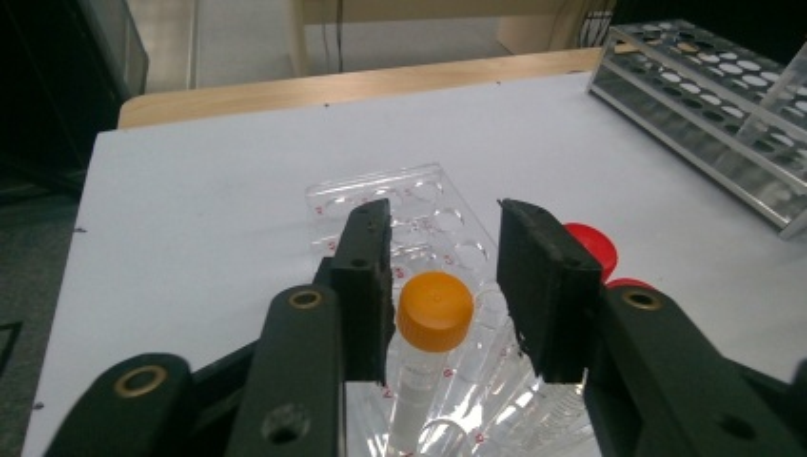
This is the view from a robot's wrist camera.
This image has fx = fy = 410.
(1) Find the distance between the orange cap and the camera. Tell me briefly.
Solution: The distance from the camera to the orange cap is 10 centimeters.
